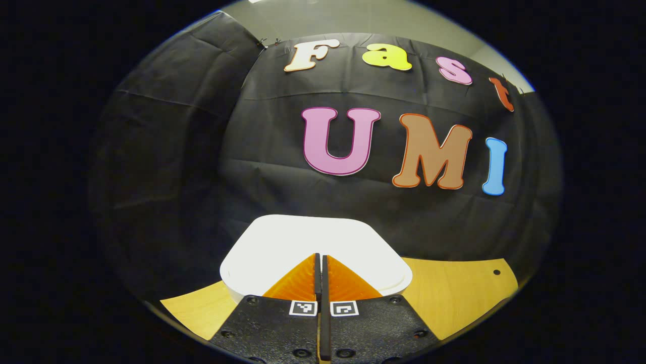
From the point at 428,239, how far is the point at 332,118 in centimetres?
69.9

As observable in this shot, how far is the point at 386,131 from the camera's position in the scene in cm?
52.4

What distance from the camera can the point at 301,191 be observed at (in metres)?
0.650

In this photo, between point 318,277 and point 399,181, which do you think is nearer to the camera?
point 318,277

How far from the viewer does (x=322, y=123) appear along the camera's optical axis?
1.931 ft

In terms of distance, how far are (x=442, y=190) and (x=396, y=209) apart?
8.32 inches

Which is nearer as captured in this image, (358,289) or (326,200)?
(358,289)

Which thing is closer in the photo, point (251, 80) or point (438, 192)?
point (438, 192)

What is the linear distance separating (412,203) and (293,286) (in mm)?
583

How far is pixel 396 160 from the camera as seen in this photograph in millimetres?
531

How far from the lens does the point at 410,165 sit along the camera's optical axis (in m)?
0.515

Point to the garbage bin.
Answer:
[237, 287]

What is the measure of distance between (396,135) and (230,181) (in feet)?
2.613

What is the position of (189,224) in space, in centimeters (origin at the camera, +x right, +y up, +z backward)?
(-58.3, -20.2, -49.0)

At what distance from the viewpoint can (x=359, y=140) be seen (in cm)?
56.0

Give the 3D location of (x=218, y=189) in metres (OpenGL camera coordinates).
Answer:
(-0.547, -0.033, -0.706)

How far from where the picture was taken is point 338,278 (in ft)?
0.345

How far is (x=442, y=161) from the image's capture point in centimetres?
47.5
